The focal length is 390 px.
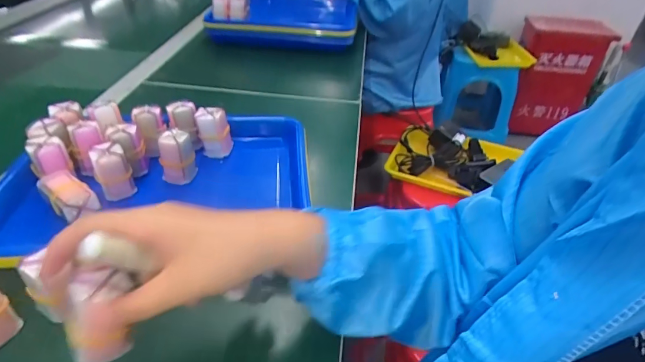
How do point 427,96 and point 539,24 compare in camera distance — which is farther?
point 539,24

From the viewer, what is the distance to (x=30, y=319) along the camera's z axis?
32.9 cm

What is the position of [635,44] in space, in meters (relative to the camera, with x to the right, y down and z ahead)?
(1.467, -0.637, 1.891)

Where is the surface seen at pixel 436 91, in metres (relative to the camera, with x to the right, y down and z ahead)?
(0.398, -0.311, 1.388)

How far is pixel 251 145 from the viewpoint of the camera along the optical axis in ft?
1.765

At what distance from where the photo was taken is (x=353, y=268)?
0.887 feet

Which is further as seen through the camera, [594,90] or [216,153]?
[594,90]

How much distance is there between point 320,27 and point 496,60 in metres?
1.184

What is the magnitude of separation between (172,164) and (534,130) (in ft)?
6.795

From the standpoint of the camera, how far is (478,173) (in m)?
0.924

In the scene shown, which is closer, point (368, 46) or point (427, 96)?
point (368, 46)

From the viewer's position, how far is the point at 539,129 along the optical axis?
6.809ft

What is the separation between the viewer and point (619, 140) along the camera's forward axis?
210mm

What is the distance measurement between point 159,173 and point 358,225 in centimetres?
31.1

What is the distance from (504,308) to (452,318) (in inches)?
3.41

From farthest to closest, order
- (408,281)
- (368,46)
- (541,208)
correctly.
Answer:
(368,46) → (408,281) → (541,208)

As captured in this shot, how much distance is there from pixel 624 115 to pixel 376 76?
97.0 cm

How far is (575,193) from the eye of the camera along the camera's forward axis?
223 millimetres

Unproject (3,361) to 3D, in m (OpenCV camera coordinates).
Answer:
(-0.261, 0.148, 0.313)

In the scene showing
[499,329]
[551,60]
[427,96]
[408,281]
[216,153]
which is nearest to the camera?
[499,329]

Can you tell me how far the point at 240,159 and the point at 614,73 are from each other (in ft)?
6.939

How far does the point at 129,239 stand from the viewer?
237 millimetres

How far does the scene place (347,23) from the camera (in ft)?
3.550
